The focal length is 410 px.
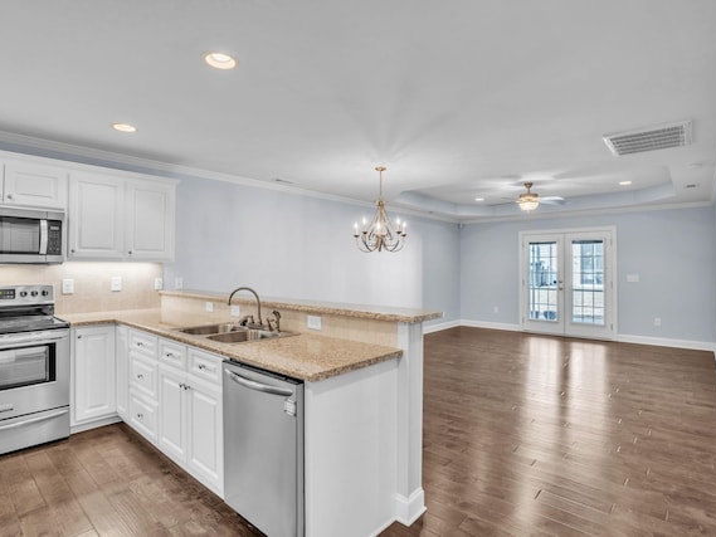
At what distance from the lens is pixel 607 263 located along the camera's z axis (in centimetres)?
751

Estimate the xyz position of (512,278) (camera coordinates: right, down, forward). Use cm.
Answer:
(323, 21, 862)

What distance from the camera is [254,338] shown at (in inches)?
116

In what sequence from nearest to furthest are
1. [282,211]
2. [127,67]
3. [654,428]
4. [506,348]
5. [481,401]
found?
[127,67] < [654,428] < [481,401] < [282,211] < [506,348]

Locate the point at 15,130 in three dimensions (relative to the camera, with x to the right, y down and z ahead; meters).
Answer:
(-2.81, -1.14, 3.41)

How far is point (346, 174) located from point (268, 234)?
1342 mm

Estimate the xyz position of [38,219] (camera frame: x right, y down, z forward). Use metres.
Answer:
(-2.57, -0.40, 3.35)

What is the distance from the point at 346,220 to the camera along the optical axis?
665 cm

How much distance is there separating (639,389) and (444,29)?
14.7 feet

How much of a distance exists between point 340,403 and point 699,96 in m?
3.03

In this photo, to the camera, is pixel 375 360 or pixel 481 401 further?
pixel 481 401

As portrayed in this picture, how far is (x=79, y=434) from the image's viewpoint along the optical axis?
3352 millimetres

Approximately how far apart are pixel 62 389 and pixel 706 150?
235 inches

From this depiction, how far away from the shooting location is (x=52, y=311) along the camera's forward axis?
3691 millimetres

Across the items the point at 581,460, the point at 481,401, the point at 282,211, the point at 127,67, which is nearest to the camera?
the point at 127,67

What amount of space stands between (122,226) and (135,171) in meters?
0.79

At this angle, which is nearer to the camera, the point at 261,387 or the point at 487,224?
the point at 261,387

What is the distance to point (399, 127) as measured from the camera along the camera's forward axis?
11.0ft

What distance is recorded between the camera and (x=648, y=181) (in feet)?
19.2

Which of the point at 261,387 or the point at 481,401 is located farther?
the point at 481,401

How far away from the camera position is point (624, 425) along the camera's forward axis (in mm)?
3523

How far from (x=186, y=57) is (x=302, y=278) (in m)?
3.90

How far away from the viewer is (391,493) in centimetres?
222
